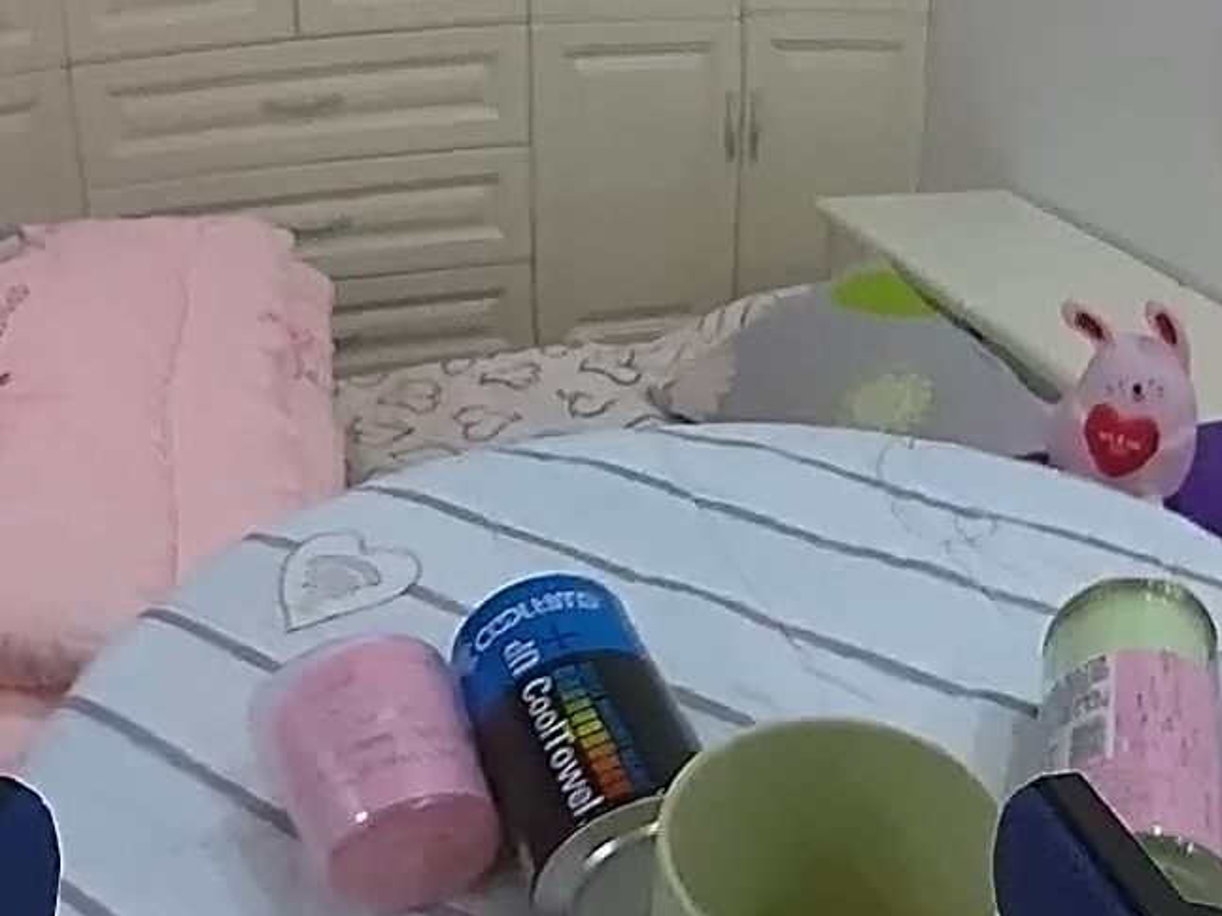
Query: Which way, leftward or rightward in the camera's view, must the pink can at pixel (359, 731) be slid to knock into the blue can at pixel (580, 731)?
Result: rightward
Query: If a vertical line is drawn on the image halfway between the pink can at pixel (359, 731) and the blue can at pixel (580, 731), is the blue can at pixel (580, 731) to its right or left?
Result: right
